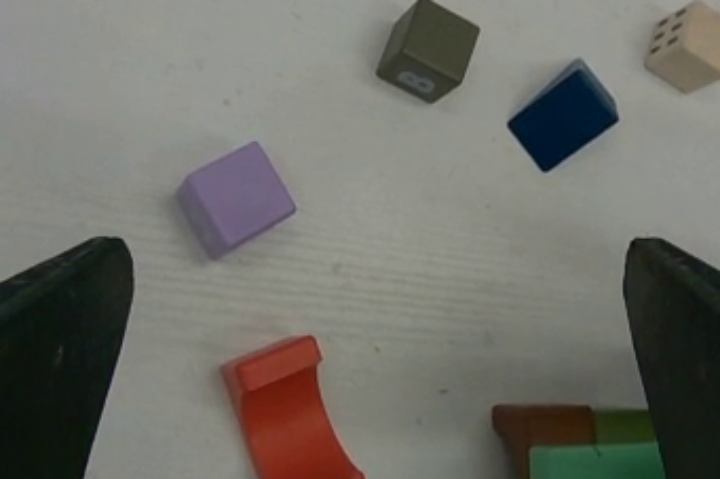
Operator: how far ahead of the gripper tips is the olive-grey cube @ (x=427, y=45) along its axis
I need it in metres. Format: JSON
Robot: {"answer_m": 0.176}
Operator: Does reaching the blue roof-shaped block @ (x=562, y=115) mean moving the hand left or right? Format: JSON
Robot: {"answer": "right"}
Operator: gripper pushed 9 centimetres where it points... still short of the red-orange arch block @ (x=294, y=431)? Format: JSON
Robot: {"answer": false}
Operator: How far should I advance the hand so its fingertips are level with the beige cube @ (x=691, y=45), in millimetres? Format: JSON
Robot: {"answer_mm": 217}
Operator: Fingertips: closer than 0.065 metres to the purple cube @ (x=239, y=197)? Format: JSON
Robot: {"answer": false}
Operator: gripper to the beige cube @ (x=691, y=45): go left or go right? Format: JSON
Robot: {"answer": "right"}
